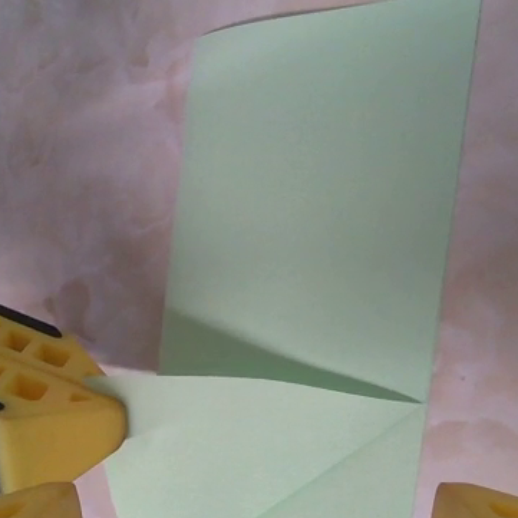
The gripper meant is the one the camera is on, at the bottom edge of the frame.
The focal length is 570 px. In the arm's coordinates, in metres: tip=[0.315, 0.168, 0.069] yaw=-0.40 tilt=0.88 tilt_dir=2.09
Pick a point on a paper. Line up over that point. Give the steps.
Paper: pixel (261, 475)
Going straight down, the gripper lands at: (424, 451)
Error right in the picture ≈ -0.052 m
Error up in the picture ≈ -0.016 m
Picture right, in the arm's axes = (cos(yaw), sin(yaw)) = (cos(-0.40), sin(-0.40)) = (0.921, -0.389)
Picture up, in the arm's axes = (-sin(yaw), cos(yaw)) = (0.389, 0.921)
Move = error right × picture right + error up × picture up = -0.052 × (0.921, -0.389) + (-0.016) × (0.389, 0.921) = (-0.054, 0.005) m
Goal = tip + move = (0.315, 0.168) + (-0.054, 0.005) = (0.261, 0.173) m
Distance to move = √((-0.054)² + 0.005²) = 0.054 m
Lined up already (within 0.02 m)? 0.054 ≥ 0.02, so no
